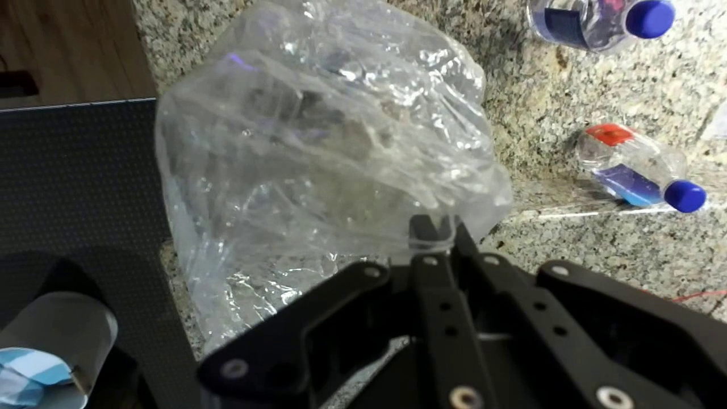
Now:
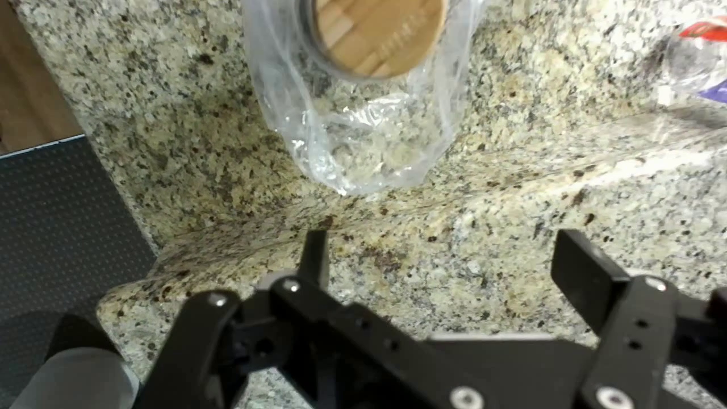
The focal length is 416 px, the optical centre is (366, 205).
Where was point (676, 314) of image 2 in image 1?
on the gripper
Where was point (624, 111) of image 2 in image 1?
[546, 175]
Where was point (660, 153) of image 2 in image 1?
[552, 209]
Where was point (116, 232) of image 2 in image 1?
[125, 192]
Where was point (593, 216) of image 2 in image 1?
[502, 243]
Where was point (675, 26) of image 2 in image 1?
[586, 124]
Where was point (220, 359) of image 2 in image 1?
on the gripper
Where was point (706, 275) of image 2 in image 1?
hidden
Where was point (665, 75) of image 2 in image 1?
[577, 155]
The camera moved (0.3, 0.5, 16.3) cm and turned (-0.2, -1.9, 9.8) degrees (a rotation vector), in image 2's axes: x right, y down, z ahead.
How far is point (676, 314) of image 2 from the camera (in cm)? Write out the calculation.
Same point in image 1: it moves with the camera, so can't triangulate
Estimated depth ≈ 10.4 cm
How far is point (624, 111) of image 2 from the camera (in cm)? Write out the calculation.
Same point in image 1: (546, 175)
Lens distortion: small
Corrected for the turn = (546, 175) rotated by (0.2, 1.9, -9.8) degrees = (555, 141)
Disparity in x = 555 − 624 = -69 px
Pixels from centre = 555 − 366 = 189 px
Depth = (focal length × move right − pixels from centre × move ahead) / disparity = (416 × 0.3 − 189 × 16.3) / (-69) = (124.8 − 3080.7) / (-69) = -2955.9 / (-69) = 42.8 cm
